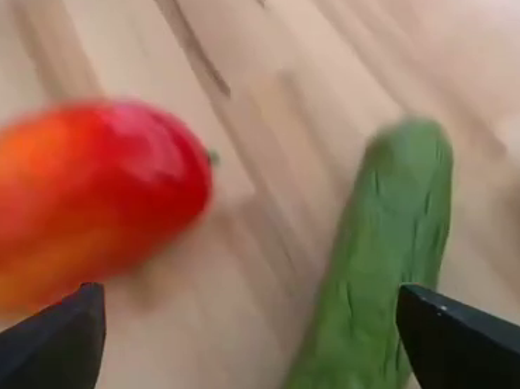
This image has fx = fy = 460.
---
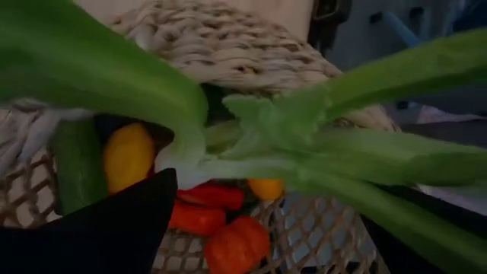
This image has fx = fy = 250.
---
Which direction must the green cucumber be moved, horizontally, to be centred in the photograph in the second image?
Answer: right
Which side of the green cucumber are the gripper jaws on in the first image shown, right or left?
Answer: left
